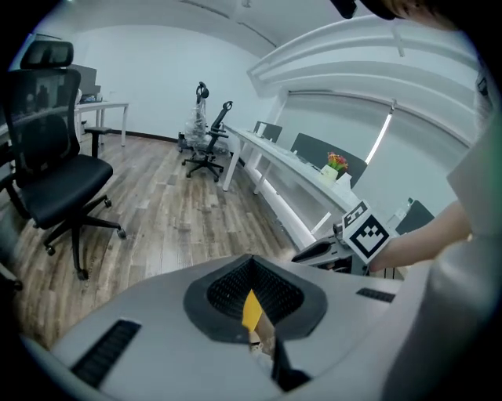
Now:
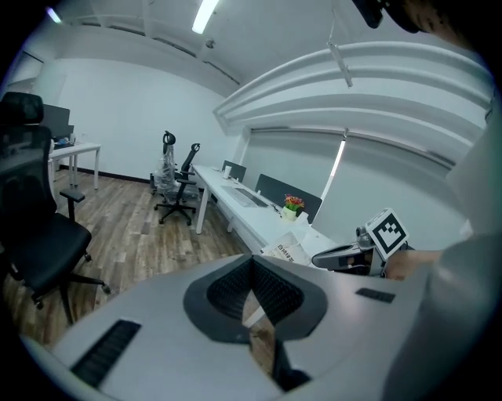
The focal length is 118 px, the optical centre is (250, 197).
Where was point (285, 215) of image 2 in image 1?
[327, 174]
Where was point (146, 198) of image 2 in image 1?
[174, 154]
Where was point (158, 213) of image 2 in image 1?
[186, 168]
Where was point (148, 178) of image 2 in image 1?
[177, 137]
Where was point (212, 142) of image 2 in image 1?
[244, 103]
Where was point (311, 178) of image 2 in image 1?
[354, 143]
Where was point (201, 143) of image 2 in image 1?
[233, 101]
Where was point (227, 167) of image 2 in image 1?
[262, 126]
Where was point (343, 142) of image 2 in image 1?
[390, 115]
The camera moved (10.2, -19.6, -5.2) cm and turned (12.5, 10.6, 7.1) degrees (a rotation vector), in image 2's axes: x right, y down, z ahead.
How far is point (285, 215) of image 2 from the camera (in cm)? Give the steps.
Match in image 1: (327, 174)
Lens distortion: too large to triangulate
Depth ~ 94.0 cm
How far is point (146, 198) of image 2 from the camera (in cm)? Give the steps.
Match in image 1: (174, 154)
Lens distortion: too large to triangulate
Depth ~ 168.1 cm
